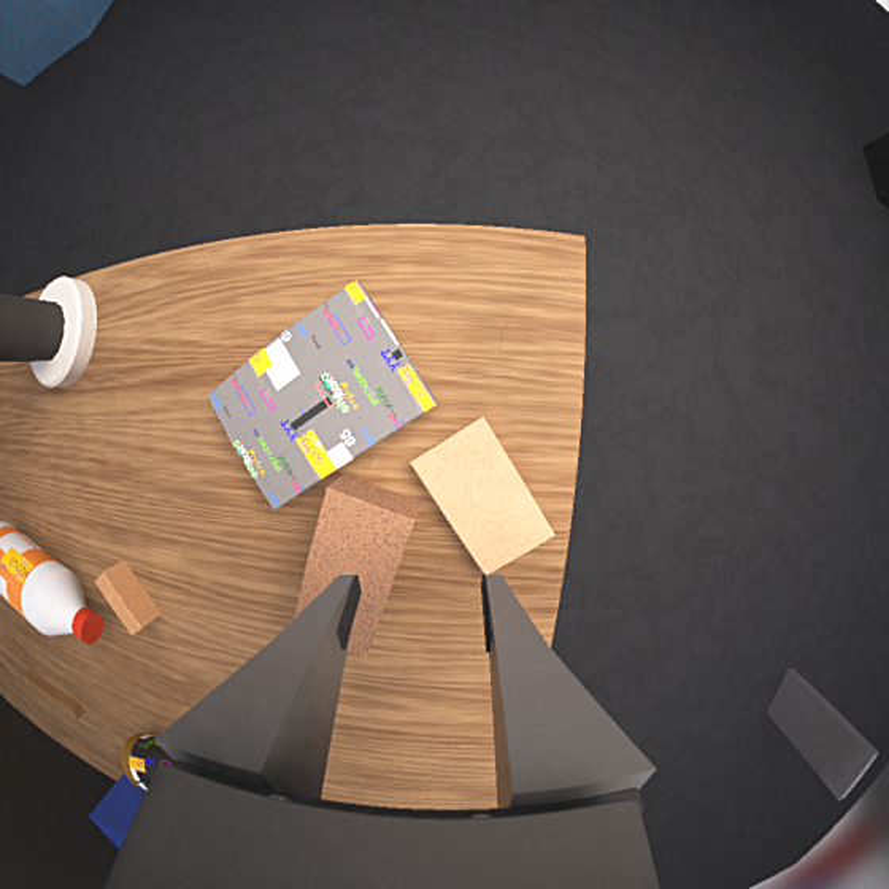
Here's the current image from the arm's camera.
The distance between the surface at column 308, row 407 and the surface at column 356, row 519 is 2.5 inches.
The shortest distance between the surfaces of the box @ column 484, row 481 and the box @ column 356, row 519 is 0.3 inches.
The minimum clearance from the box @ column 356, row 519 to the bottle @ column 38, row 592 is 8.1 inches.
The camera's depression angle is 82 deg.
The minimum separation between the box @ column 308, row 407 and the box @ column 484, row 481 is 0.7 inches.
